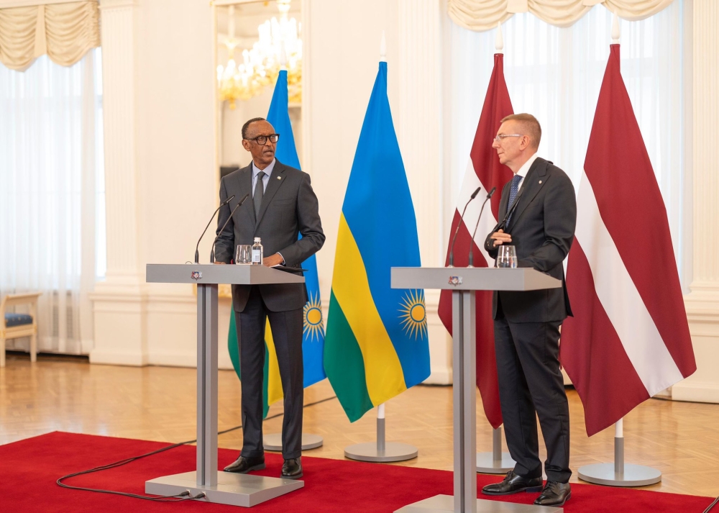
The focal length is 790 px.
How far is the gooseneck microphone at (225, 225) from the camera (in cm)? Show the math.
Edges: (245, 194), (211, 263)
Real size across the view ≈ 37.1 cm
Size in the image = √((245 − 211)² + (263 − 194)²) = 77 px
Distance = focal length × real size / size in the image = 790 × 37.1 / 77 = 380.6 cm
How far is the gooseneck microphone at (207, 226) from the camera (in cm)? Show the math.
Edges: (231, 195), (194, 262)
Real size across the view ≈ 35.5 cm
Size in the image = √((231 − 194)² + (262 − 195)²) = 77 px
Distance = focal length × real size / size in the image = 790 × 35.5 / 77 = 364.2 cm
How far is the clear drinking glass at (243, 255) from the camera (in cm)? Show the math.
Edges: (243, 244), (243, 264)
Real size across the view ≈ 8.3 cm
Size in the image = 264 − 244 = 20 px
Distance = focal length × real size / size in the image = 790 × 8.3 / 20 = 327.9 cm
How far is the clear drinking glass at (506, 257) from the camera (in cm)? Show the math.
Edges: (506, 244), (506, 267)
Real size across the view ≈ 8.7 cm
Size in the image = 267 − 244 = 23 px
Distance = focal length × real size / size in the image = 790 × 8.7 / 23 = 298.8 cm
